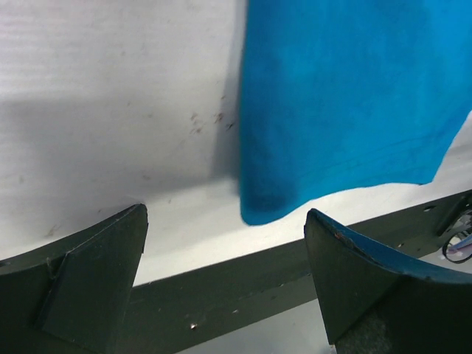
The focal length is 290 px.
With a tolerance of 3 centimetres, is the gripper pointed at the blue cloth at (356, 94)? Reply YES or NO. NO
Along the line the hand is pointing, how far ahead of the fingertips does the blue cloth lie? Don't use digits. five centimetres
